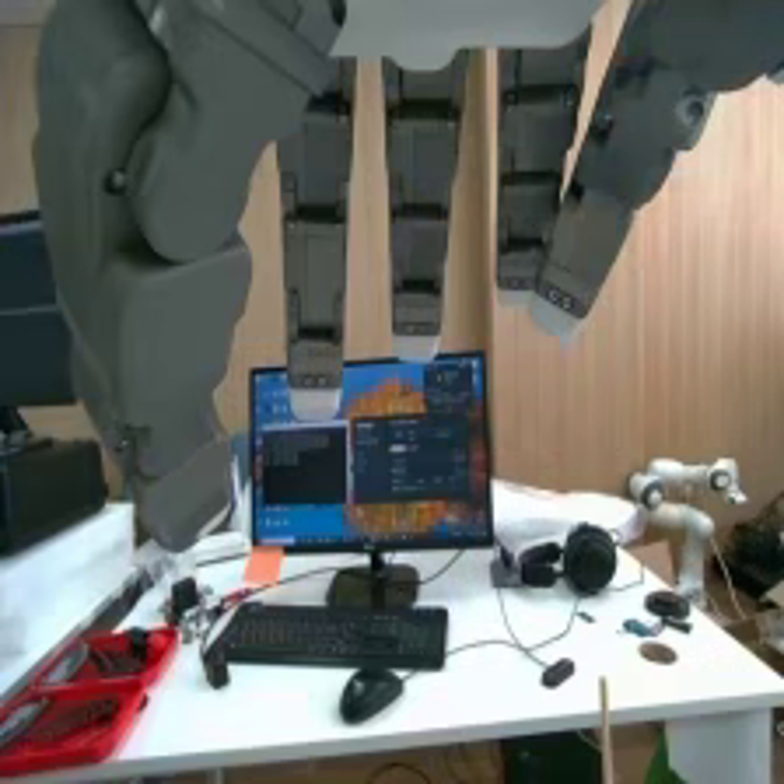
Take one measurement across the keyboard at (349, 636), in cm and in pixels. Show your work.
True size ~ 44.2 cm
Edges: (219, 634), (446, 639)
Size in the image = sqrt((446 - 219)**2 + (639 - 634)**2) = 227 px
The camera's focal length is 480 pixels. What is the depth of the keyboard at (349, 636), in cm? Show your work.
Depth = focal length * true size / size in the image = 480 * 44.2 / 227 = 93.5 cm
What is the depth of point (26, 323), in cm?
105.3
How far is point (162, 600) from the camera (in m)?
1.11
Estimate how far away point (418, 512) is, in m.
1.06
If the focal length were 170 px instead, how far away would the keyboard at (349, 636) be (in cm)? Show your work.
Depth = focal length * true size / size in the image = 170 * 44.2 / 227 = 33.1 cm
